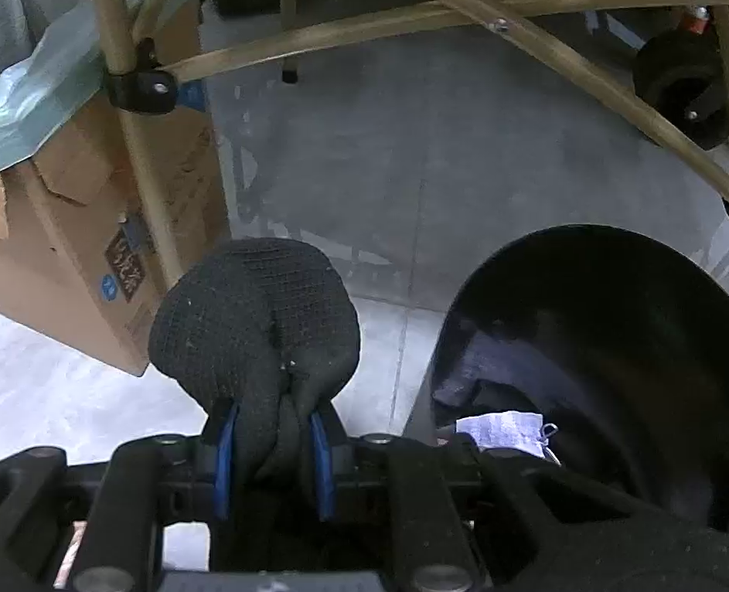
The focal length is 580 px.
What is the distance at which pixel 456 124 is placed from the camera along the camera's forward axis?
768 mm

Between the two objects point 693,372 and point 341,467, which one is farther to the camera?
point 693,372

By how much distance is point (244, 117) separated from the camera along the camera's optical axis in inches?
29.36

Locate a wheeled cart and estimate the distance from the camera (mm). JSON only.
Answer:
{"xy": [682, 87], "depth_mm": 712}

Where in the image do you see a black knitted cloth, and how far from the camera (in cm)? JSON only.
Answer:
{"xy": [257, 327], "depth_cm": 15.4}

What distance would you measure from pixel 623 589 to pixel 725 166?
0.947 meters

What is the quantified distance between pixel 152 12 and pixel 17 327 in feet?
1.302

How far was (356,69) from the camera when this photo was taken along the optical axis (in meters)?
0.821

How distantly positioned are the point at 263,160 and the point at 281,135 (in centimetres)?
5.0

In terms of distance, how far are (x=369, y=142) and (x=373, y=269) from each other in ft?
0.657

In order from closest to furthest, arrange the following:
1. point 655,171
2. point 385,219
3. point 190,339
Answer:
point 190,339
point 385,219
point 655,171

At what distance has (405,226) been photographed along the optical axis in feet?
2.187

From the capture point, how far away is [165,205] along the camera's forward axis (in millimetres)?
409

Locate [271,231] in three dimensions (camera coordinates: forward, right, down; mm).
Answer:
(647, -105, -73)

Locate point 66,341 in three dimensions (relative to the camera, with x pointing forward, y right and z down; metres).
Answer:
(0.531, -0.301, 0.049)

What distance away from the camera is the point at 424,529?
0.237ft

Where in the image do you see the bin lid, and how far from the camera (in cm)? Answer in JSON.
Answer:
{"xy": [612, 342], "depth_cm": 38.6}

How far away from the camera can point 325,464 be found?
0.347ft

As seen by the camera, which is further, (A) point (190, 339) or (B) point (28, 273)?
(B) point (28, 273)

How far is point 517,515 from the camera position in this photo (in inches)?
3.01
